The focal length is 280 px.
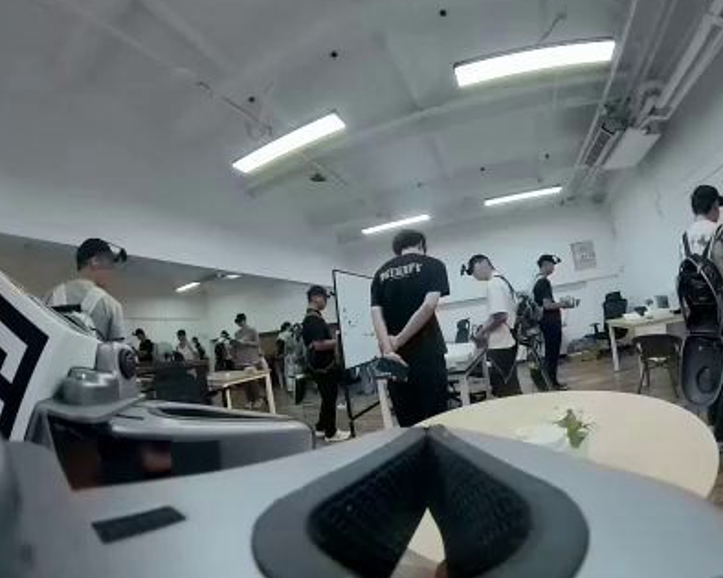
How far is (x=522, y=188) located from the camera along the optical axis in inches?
154.78

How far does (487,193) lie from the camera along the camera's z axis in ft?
13.896

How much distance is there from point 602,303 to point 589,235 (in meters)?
1.292

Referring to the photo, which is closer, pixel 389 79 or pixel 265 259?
pixel 389 79

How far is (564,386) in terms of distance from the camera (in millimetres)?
2704

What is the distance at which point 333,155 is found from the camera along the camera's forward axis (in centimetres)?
334.4

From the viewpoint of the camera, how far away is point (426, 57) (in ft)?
6.657

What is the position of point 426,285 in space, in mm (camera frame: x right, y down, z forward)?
(382, -22, 1601)

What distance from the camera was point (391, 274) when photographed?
171.3 cm

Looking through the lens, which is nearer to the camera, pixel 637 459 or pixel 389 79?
pixel 637 459

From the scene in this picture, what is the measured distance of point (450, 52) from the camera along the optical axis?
193.8 cm

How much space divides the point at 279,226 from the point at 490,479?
15.163 ft

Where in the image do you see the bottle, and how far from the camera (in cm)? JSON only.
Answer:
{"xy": [540, 433], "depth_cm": 33.5}

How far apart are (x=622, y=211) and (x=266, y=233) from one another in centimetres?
574.9

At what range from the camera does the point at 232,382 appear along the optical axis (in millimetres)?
3013

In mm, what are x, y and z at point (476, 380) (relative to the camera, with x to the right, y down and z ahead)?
(1258, 1052, 2835)

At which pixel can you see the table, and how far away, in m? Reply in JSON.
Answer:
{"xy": [648, 443], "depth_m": 0.388}

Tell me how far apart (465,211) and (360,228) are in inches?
75.84

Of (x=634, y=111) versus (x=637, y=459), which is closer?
(x=637, y=459)
